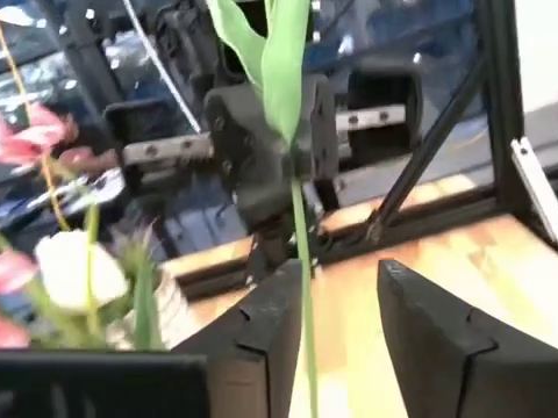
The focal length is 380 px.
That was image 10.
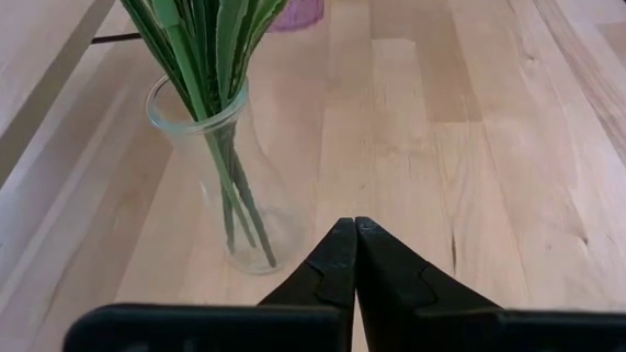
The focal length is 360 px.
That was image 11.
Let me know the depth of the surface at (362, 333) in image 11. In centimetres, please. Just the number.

22.4

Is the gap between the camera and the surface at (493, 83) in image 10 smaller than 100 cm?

yes

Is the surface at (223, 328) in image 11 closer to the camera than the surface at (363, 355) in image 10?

yes

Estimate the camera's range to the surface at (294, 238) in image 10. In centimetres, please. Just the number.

59.8

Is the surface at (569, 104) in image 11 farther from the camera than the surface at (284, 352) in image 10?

yes

